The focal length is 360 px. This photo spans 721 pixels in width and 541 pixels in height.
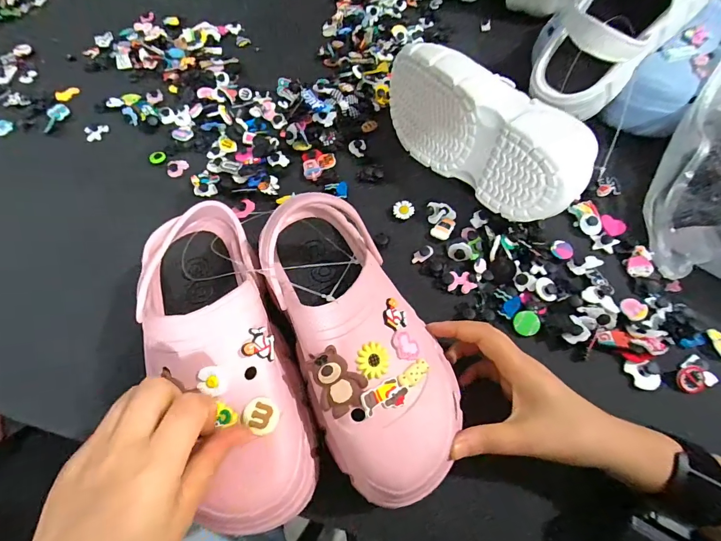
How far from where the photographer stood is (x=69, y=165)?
0.475 metres

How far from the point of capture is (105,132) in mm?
495

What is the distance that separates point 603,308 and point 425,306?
16.7 cm

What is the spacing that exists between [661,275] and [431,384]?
28.8 cm

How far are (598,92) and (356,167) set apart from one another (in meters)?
0.283

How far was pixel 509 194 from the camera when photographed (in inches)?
14.67

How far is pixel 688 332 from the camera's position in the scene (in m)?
0.336

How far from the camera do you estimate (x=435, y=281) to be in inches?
14.88

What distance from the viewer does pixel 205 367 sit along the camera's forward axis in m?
0.246

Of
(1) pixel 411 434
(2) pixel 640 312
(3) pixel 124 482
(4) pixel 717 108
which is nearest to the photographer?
(3) pixel 124 482

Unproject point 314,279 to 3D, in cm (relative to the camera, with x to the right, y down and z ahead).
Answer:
(-4.1, 0.8, 32.1)

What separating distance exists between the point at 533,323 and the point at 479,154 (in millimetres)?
181

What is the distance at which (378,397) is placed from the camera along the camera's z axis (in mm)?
242

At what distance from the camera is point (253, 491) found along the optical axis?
232 mm

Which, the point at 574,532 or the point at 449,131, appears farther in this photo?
the point at 449,131

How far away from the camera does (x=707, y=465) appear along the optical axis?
0.239m

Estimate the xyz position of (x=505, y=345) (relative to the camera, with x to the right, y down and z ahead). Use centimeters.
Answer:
(11.1, 5.7, 27.8)

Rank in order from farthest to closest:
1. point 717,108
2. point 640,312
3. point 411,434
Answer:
1. point 717,108
2. point 640,312
3. point 411,434

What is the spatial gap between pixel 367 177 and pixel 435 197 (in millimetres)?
86

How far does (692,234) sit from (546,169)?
0.168m

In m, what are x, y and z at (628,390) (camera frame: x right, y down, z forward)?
(0.243, 0.109, 0.330)

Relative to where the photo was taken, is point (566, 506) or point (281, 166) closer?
point (566, 506)

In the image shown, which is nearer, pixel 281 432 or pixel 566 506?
pixel 281 432
